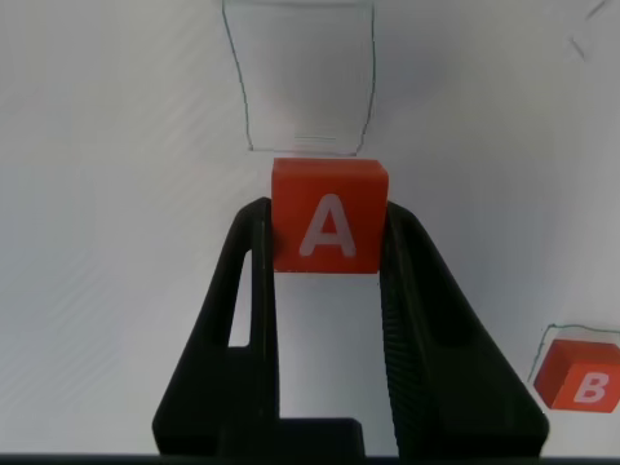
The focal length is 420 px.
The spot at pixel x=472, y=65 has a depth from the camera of 0.144 m.
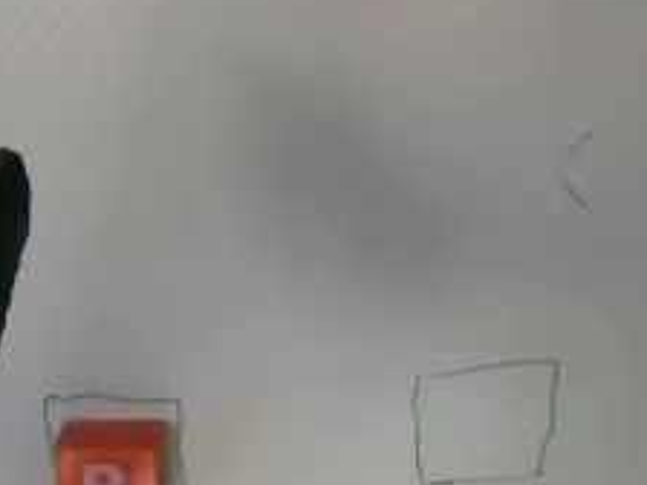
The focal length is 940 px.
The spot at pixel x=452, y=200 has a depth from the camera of 0.256 m.
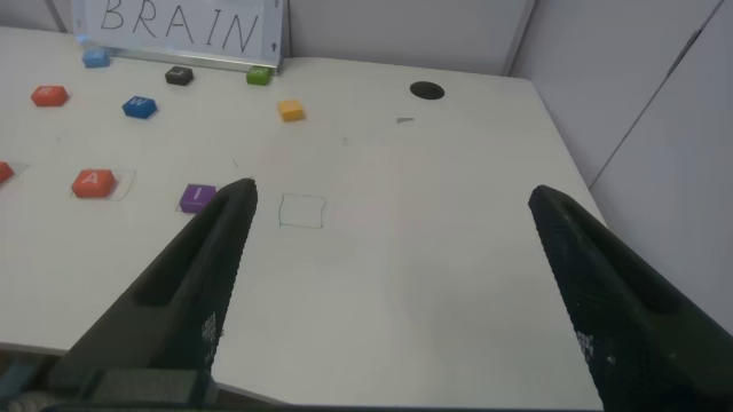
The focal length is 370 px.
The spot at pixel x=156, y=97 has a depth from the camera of 0.546 m.
